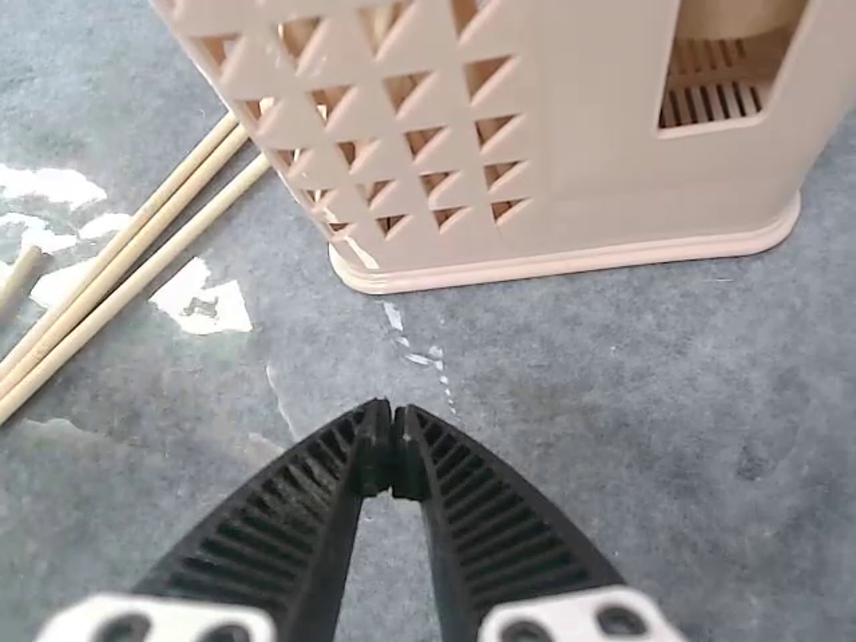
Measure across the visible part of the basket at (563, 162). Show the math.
True span ≈ 13.0 cm
Edge pixels: (260, 147), (823, 147)
Apparent span = 823 - 260 = 563 px
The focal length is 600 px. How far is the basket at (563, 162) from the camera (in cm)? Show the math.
Depth = focal length × true span / apparent span = 600 × 13.0 / 563 = 13.9 cm
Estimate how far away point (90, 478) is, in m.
0.191
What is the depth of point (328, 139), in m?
0.131
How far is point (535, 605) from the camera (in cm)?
7.3
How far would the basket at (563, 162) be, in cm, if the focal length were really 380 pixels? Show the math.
Depth = focal length × true span / apparent span = 380 × 13.0 / 563 = 8.8 cm
